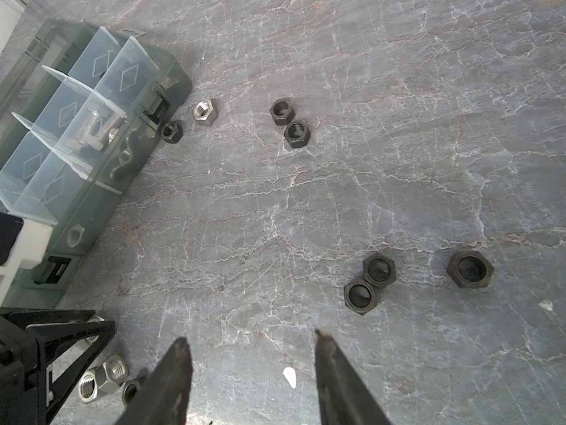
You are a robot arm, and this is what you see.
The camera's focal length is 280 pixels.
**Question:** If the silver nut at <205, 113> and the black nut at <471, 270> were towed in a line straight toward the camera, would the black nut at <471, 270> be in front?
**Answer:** yes

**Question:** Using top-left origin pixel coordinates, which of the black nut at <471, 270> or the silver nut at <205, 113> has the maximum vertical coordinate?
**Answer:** the black nut

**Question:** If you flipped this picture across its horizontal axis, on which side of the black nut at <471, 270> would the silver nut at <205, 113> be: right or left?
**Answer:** left

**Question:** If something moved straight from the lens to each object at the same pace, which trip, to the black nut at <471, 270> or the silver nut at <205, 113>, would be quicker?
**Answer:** the black nut

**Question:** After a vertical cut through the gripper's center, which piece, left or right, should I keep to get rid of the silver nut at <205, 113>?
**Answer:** right

